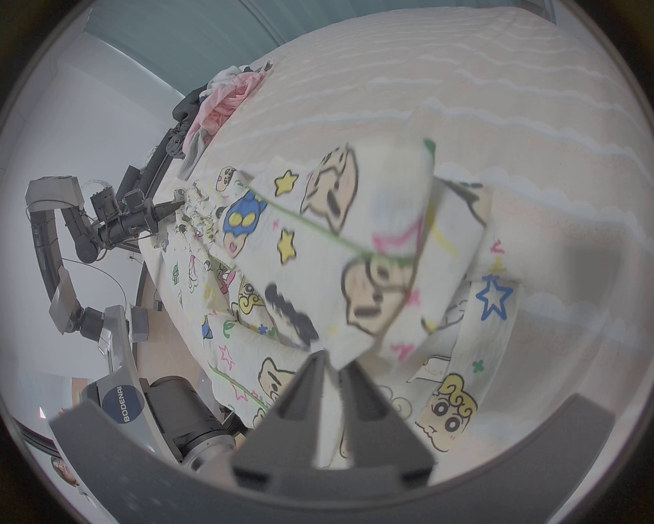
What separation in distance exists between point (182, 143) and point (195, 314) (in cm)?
74.0

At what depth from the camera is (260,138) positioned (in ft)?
0.794

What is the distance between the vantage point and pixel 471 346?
7.8 cm

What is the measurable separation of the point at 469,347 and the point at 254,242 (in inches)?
6.23

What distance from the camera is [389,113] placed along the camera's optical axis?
5.61 inches

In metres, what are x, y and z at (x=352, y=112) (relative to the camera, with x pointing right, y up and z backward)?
(0.030, 0.174, -0.166)

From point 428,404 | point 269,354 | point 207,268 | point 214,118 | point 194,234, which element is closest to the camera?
point 428,404

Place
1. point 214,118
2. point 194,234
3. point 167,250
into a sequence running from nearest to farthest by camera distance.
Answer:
1. point 194,234
2. point 167,250
3. point 214,118

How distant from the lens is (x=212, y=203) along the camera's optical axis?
0.718 feet

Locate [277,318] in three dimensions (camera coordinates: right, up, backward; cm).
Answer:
(-4.0, -4.6, -13.8)

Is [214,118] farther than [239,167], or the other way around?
[214,118]

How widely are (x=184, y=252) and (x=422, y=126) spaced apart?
0.349 metres

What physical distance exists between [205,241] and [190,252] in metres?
0.035

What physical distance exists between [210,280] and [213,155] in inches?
13.37

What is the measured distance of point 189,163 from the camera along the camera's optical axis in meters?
0.402

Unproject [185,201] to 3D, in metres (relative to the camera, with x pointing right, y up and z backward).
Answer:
(-0.292, 0.125, -0.293)

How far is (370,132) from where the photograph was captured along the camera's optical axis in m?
0.148

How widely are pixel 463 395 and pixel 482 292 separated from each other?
0.206 feet

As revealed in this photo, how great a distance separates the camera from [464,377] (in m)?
0.075

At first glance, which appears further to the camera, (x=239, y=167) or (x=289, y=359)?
(x=239, y=167)

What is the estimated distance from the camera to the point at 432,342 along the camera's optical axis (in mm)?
90

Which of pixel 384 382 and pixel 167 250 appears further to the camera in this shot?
pixel 167 250

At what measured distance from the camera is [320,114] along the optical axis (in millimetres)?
190
